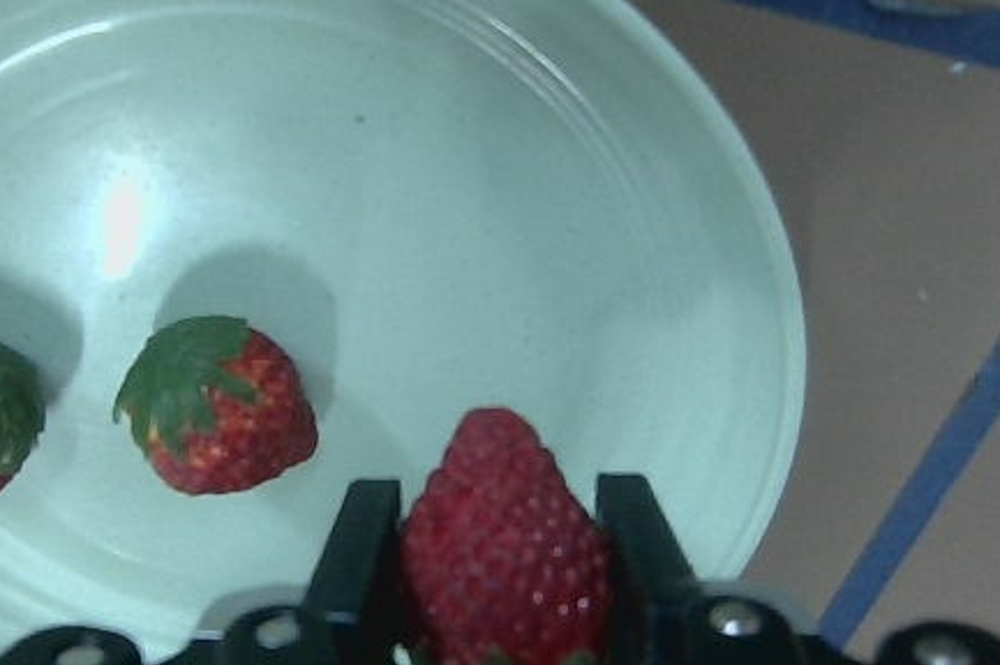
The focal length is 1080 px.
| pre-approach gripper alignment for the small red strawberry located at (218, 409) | 46 millimetres left and 11 millimetres up |
